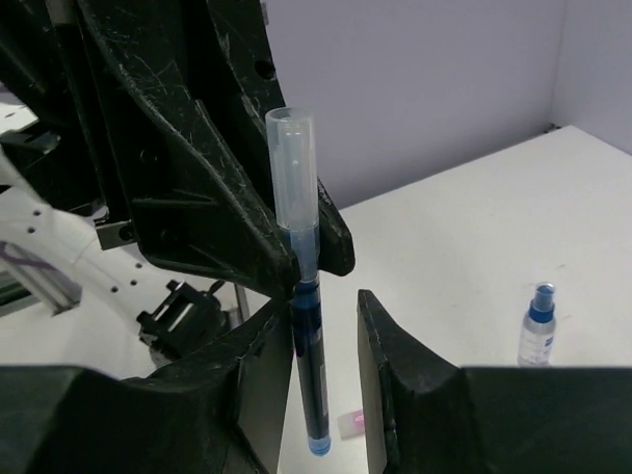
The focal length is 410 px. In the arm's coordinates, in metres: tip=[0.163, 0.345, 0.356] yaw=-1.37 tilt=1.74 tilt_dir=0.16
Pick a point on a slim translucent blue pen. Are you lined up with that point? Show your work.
Slim translucent blue pen: at (289, 125)
Where the gripper would land if lowered vertically: below the picture
Gap right in the picture ~ 0.009 m
Gap up in the picture ~ -0.011 m (measured in the arm's xy plane; from this camera angle, the point appears above the landing spot)
Picture right, in the arm's axes = (cos(yaw), sin(yaw)) = (cos(-1.37), sin(-1.37)) = (0.199, -0.980)
Picture up, in the arm's axes = (-sin(yaw), cos(yaw)) = (0.980, 0.199)
Move = gap right * picture right + gap up * picture up = 0.009 * (0.199, -0.980) + (-0.011) * (0.980, 0.199) = (-0.009, -0.011) m
Target = tip + move = (0.163, 0.345) + (-0.009, -0.011) = (0.154, 0.334) m
Distance to move = sqrt((-0.009)**2 + (-0.011)**2) = 0.014 m
Lined up (within 0.02 m)? 0.014 < 0.02, so yes
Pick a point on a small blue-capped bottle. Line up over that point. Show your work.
Small blue-capped bottle: at (538, 324)
Where the gripper would land if lowered vertically: below the picture
Gap right in the picture ~ 0.154 m
Gap up in the picture ~ 0.159 m
Picture right, in the arm's axes = (cos(yaw), sin(yaw)) = (cos(-1.37), sin(-1.37)) = (0.199, -0.980)
Picture up, in the arm's axes = (-sin(yaw), cos(yaw)) = (0.980, 0.199)
Move = gap right * picture right + gap up * picture up = 0.154 * (0.199, -0.980) + 0.159 * (0.980, 0.199) = (0.186, -0.119) m
Target = tip + move = (0.163, 0.345) + (0.186, -0.119) = (0.349, 0.226) m
Distance to move = sqrt(0.186**2 + (-0.119)**2) = 0.221 m
Already lined up (within 0.02 m)? 0.221 >= 0.02, so no
